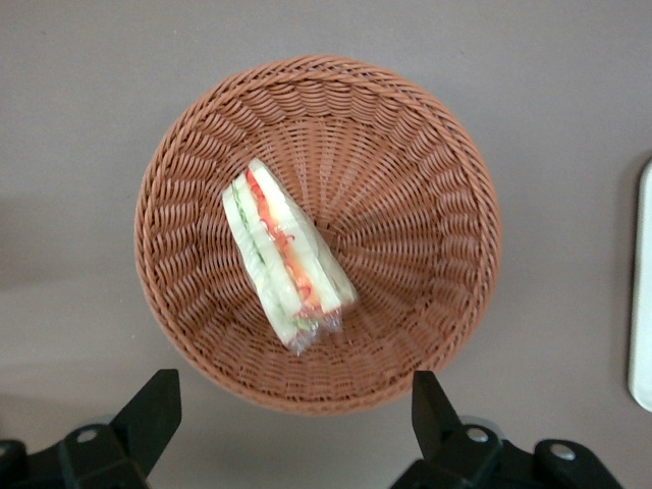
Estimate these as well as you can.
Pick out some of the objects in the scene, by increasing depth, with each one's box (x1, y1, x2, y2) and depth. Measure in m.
wrapped sandwich: [222, 159, 357, 355], 0.252 m
brown wicker basket: [134, 56, 500, 415], 0.343 m

